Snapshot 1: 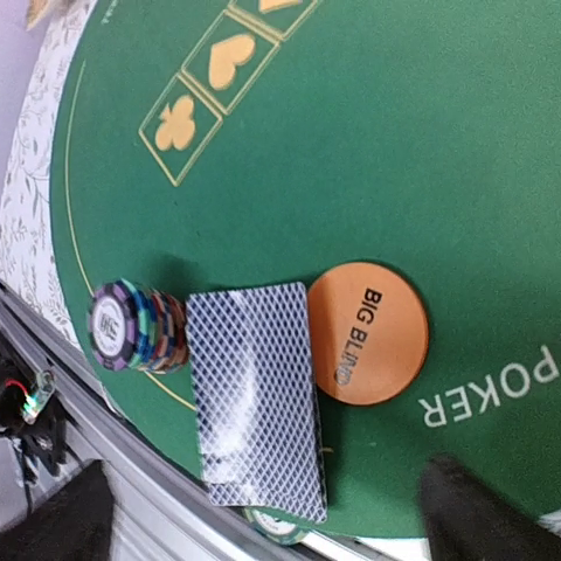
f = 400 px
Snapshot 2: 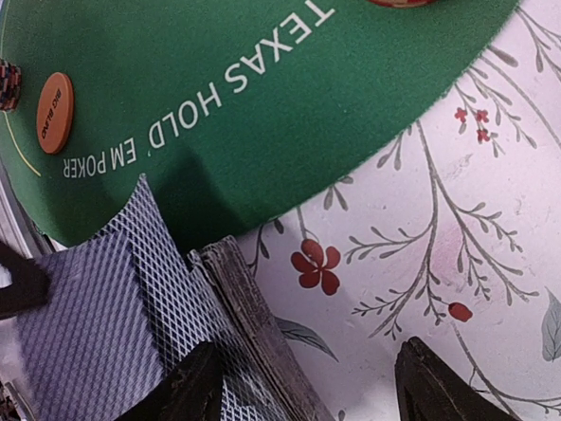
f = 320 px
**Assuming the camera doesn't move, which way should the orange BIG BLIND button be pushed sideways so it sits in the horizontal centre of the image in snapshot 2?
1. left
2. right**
2.

